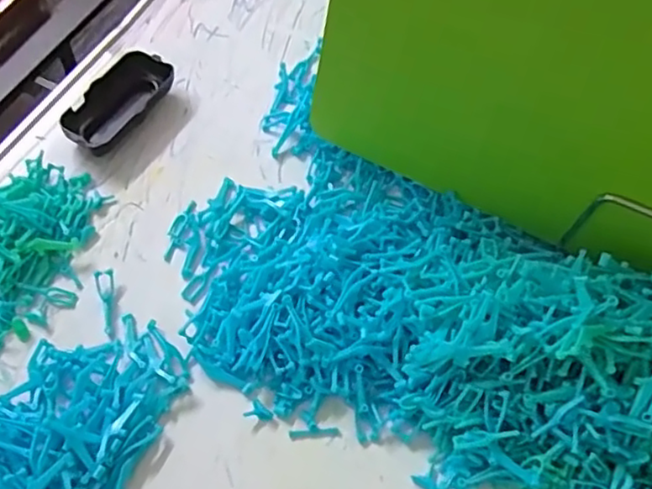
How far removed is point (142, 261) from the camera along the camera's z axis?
0.480 m

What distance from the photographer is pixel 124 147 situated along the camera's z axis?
53.1cm

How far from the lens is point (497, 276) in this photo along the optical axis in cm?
44.2

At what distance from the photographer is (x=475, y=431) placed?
0.417m

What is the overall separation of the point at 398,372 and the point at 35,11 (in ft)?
2.095

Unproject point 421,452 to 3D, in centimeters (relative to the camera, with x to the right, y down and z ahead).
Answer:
(6.2, 14.0, 43.5)

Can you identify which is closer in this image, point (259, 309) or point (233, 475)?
point (233, 475)

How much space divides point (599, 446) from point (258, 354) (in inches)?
8.68

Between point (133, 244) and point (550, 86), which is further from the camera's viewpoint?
point (550, 86)

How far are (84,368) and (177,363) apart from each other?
65mm

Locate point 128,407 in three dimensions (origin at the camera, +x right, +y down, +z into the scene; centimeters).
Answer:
(-13.2, 10.9, 40.6)

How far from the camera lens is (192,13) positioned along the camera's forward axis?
62.7 centimetres

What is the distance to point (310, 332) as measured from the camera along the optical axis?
0.438m

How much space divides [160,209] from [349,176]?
0.515 ft

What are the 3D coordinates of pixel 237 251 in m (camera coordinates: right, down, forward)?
(-0.070, 0.006, 0.489)

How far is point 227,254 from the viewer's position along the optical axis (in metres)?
0.486

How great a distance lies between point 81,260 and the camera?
47.2cm

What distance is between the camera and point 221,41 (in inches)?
24.09

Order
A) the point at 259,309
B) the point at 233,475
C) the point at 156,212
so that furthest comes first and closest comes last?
the point at 156,212
the point at 259,309
the point at 233,475

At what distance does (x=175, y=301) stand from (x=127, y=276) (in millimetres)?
44

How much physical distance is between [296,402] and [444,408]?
9.7 cm

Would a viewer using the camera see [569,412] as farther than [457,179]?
No

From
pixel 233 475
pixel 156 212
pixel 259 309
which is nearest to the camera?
pixel 233 475
